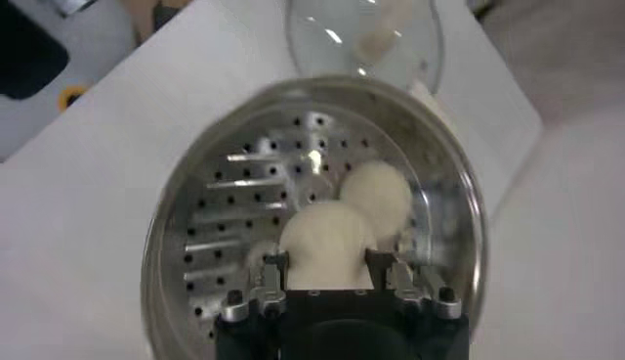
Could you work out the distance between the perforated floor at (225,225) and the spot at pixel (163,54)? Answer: Approximately 25.8 cm.
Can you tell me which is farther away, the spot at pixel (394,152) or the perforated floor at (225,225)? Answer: The spot at pixel (394,152) is the farther one.
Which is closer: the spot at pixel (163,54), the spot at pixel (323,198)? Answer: Should be the spot at pixel (323,198).
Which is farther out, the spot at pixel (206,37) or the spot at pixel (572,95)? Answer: My answer is the spot at pixel (572,95).
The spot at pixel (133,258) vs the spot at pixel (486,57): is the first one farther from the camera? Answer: no
